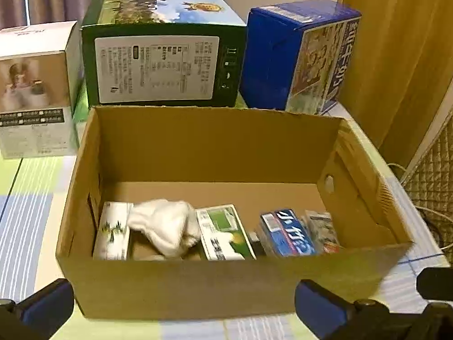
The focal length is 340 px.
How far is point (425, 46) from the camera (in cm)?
65.7
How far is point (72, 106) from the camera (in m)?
0.461
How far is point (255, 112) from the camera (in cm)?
40.9
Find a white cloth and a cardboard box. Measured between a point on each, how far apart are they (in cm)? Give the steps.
White cloth: pixel (167, 224), depth ≈ 35.9 cm
Cardboard box: pixel (270, 160), depth ≈ 47.0 cm
Offset across the image ≈ 16.3 cm
Depth offset = 47.0 - 35.9 = 11.1 cm
Straight-line distance = √(offset across the image² + depth offset²) = √(16.3² + 11.1²) = 19.7 cm
